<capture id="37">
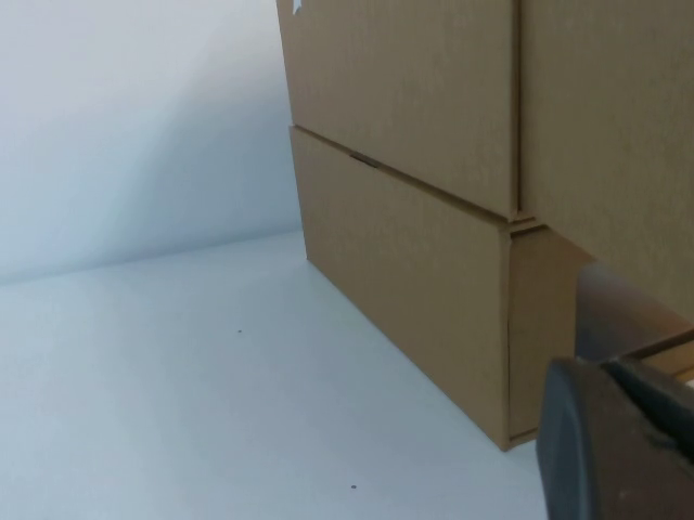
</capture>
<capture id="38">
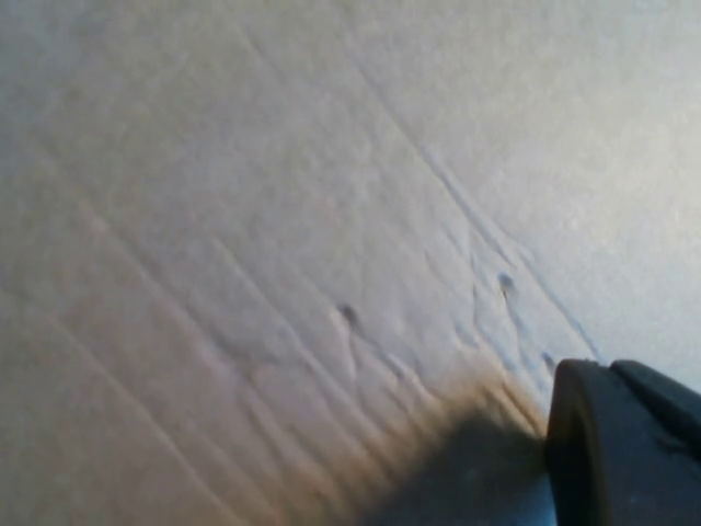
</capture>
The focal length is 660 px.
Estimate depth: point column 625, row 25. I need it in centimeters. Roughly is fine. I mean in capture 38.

15 cm, roughly.

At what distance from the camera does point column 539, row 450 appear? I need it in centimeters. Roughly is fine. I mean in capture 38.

It's about 12 cm away.

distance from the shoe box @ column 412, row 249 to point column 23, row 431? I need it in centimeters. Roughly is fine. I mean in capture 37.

Just about 29 cm.

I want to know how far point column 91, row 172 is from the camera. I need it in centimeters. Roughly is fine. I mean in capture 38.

About 10 cm from the camera.

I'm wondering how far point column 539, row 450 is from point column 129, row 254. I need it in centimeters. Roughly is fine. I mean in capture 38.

8 cm

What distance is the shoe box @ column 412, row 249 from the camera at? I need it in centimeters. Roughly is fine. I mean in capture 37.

It's roughly 41 cm from the lens.

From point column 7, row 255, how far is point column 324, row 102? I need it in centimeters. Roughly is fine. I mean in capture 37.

Approximately 38 cm.

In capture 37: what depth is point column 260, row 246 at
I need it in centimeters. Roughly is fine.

Estimated at 71 cm.

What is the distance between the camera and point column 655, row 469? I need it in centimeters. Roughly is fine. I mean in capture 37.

Close to 8 cm.

